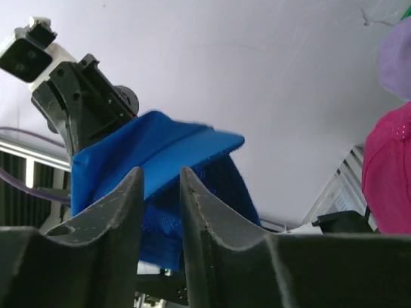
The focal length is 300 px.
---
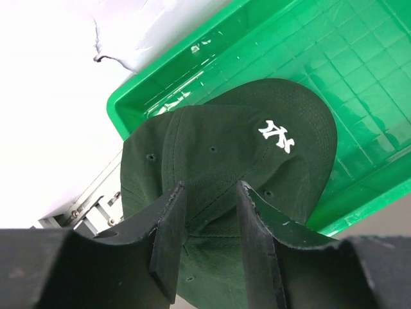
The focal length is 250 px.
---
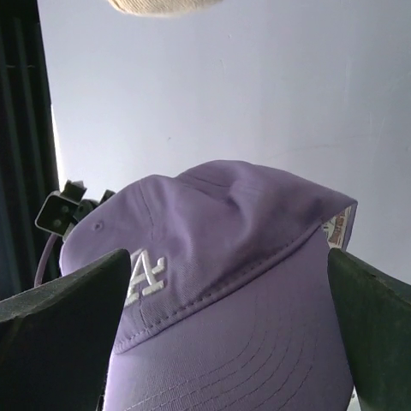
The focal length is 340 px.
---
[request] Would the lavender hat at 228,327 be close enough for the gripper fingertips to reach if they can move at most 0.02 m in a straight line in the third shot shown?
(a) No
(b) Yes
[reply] (a)
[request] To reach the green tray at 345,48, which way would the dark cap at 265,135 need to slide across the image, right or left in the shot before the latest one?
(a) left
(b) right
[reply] (b)
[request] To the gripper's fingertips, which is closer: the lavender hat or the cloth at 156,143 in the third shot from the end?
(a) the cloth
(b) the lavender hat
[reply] (a)
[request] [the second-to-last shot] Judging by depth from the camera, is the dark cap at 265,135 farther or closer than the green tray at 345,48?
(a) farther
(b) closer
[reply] (b)
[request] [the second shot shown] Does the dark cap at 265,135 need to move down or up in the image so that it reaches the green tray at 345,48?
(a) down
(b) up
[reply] (b)
